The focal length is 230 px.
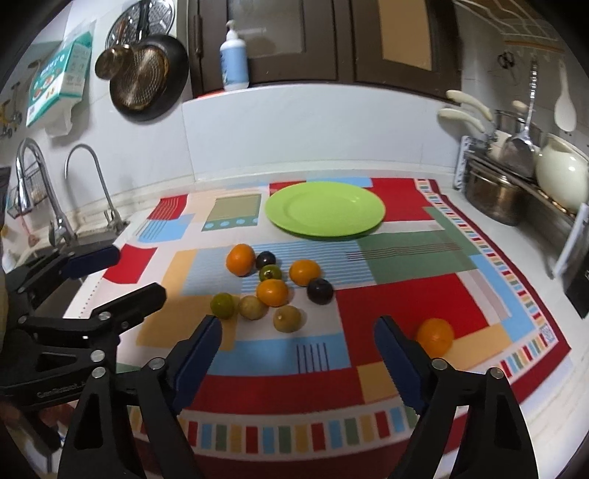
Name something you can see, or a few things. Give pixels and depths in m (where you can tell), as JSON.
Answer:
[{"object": "cream teapot", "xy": [563, 173]}, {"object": "patterned cloth", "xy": [405, 294], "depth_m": 0.251}, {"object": "soap bottle", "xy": [233, 55]}, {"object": "pan", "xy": [147, 81]}, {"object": "bare green plate", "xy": [324, 210], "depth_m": 0.415}]

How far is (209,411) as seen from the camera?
152mm

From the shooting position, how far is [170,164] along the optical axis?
1.540 feet

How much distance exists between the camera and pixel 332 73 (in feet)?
1.37

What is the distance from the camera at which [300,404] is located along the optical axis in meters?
0.16

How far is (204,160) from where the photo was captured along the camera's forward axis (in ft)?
1.56

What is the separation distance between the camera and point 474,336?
18.9cm

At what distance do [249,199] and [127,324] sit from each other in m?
0.42

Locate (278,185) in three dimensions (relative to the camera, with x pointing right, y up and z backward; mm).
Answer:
(-44, 155, -502)

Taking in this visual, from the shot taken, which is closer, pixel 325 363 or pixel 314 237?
pixel 325 363

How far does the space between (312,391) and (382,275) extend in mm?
172

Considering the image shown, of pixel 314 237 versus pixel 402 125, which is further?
pixel 402 125

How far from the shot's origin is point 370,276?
27.8 centimetres

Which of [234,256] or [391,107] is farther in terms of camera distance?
[391,107]

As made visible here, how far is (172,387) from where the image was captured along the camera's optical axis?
6.0 cm

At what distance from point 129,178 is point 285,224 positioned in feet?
1.58

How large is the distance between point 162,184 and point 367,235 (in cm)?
50.7

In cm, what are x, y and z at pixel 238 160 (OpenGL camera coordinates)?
(-14.0, 21.8, -48.7)
